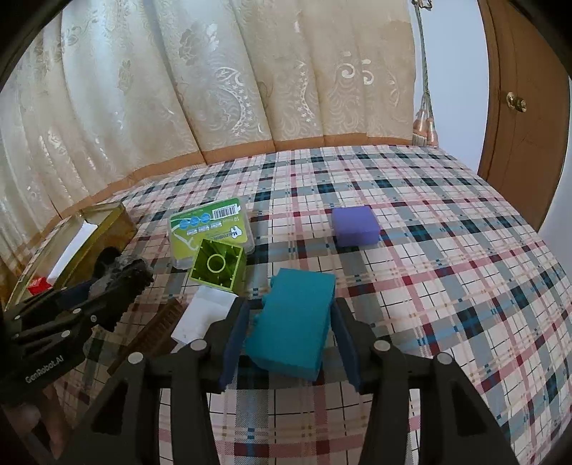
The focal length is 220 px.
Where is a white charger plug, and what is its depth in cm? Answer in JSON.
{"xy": [204, 315], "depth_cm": 13.9}
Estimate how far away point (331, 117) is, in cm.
36.0
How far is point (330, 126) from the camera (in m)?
0.38
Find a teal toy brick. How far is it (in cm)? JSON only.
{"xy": [291, 326], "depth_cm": 11.6}
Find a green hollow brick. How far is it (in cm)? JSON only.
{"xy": [218, 265], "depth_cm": 14.8}
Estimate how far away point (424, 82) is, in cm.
31.9
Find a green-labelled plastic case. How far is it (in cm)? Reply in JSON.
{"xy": [211, 225], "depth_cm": 18.7}
